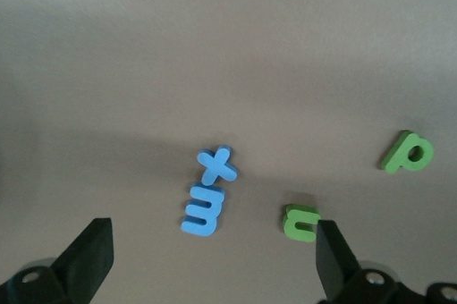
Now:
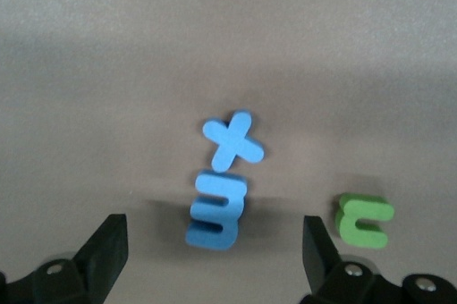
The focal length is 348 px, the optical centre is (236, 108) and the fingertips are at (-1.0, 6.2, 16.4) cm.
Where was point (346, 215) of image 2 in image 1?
[289, 219]
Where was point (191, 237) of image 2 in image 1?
[185, 226]
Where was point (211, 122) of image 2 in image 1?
[203, 153]
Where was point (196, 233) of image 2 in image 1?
[188, 224]
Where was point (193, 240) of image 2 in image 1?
[186, 228]
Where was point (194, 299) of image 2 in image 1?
[184, 266]
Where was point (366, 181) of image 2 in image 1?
[304, 196]
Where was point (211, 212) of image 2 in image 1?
[199, 211]
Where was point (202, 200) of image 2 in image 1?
[194, 203]
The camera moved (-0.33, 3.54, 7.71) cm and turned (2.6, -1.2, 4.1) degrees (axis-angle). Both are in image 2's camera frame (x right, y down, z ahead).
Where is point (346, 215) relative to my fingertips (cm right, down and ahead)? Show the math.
Match in image 1: (289, 219)
Lens distortion: small
Without the rotation = (289, 219) rotated by (-2.6, 1.2, -4.1) degrees = (306, 233)
Disparity in x = 306 - 346 = -40 px
Pixels from centre = 306 - 236 = 70 px
Depth = (focal length * move right - pixels from centre * move ahead) / disparity = (348 * (-0.33) - 70 * 7.71) / (-40) = (-114.84 - 539.7) / (-40) = -654.54 / (-40) = 16.4 cm
Right of the camera = (x - centre x) * depth / focal length = (346 - 236) * 16.4 / 348 = 5.2 cm
Down from the camera = (y - centre y) * depth / focal length = (215 - 108) * 16.4 / 348 = 5.0 cm
Offset = (right, down, depth) - fingertips = (5.2, 5.0, 16.4) - (-1.0, 6.2, 16.4) = (6.2, -1.2, 0.0) cm
Between the fingers? no
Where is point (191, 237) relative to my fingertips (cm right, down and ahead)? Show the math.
Match in image 1: (185, 226)
Lens distortion: small
Without the rotation = (185, 226) rotated by (-2.6, 1.2, -4.1) degrees = (201, 247)
Disparity in x = 201 - 191 = 10 px
Pixels from centre = 201 - 236 = -35 px
Depth = (focal length * move right - pixels from centre * move ahead) / disparity = (348 * (-0.33) - (-35) * 7.71) / 10 = (-114.84 - (-269.85)) / 10 = 155.01 / 10 = 15.5 cm
Right of the camera = (x - centre x) * depth / focal length = (191 - 236) * 15.5 / 348 = -2.0 cm
Down from the camera = (y - centre y) * depth / focal length = (237 - 108) * 15.5 / 348 = 5.7 cm
Offset = (right, down, depth) - fingertips = (-2.0, 5.7, 15.5) - (-1.0, 6.2, 16.4) = (-1.0, -0.5, -0.9) cm
Between the fingers? yes
